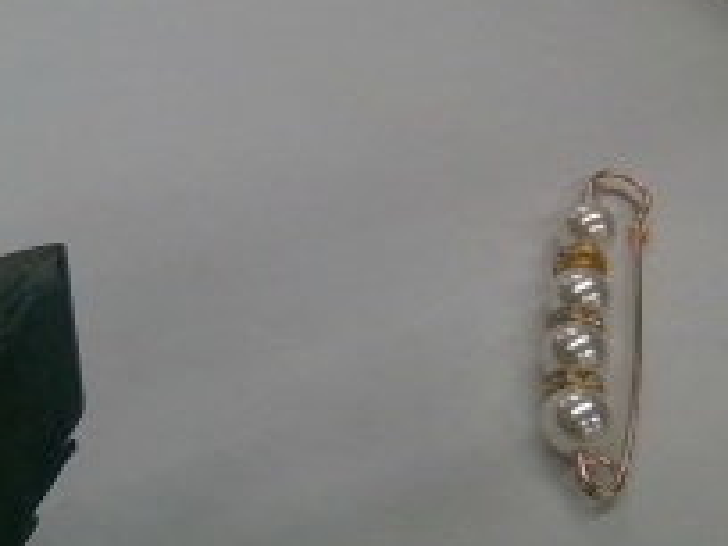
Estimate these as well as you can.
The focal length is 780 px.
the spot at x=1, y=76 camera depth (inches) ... 6.7
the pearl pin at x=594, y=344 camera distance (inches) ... 5.4
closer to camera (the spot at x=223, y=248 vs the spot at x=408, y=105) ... spot at x=223, y=248
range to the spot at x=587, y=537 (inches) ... 4.9
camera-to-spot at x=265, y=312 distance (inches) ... 5.6
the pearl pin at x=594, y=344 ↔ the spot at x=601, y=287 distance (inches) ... 0.6
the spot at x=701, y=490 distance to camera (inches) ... 5.2
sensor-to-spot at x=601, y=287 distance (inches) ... 5.8
